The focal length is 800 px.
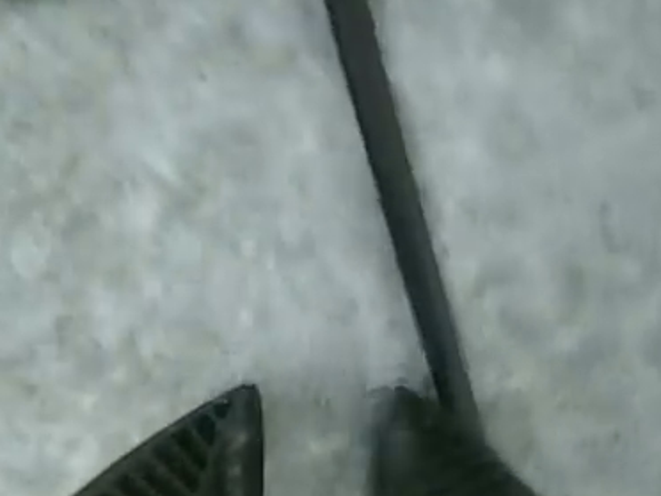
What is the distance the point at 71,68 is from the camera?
10.5 cm

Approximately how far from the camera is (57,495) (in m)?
0.117

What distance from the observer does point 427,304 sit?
11.9cm

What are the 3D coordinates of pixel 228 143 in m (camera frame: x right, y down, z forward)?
(-0.014, -0.014, 0.110)

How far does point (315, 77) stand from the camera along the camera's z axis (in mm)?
111

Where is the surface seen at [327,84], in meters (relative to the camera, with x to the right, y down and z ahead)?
(0.000, -0.022, 0.111)

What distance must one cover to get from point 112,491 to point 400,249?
5.1 centimetres

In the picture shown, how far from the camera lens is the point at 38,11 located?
10.2cm

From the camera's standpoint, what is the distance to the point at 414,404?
12.0 centimetres

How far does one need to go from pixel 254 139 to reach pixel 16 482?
0.199ft

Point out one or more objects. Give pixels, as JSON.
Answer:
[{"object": "black cord", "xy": [388, 178]}]

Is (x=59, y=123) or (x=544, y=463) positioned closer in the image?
(x=59, y=123)

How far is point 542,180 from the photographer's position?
12.0cm

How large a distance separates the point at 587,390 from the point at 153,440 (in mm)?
70

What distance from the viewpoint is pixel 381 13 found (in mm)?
111

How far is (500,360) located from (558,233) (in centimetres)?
2.2
